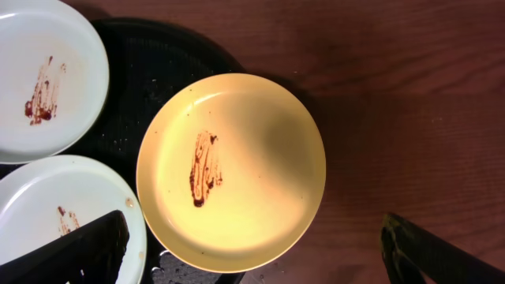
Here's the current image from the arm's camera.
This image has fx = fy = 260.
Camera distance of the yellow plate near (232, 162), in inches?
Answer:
Somewhere near 10.2 in.
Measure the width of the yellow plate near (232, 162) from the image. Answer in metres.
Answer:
0.188 m, roughly.
